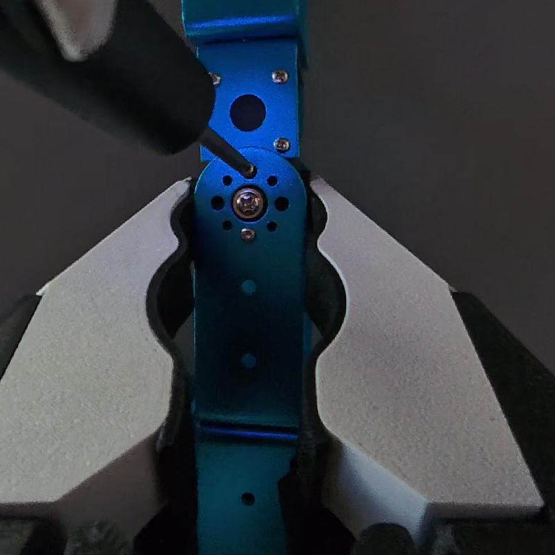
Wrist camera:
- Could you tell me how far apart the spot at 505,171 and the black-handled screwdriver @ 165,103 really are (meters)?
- Estimated: 0.147 meters.
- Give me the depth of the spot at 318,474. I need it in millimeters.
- The camera is 79 millimeters from the spot at 318,474.
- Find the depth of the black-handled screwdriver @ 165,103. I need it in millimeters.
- 65 millimeters, roughly.
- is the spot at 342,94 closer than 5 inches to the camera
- No
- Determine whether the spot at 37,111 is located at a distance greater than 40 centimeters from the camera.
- No
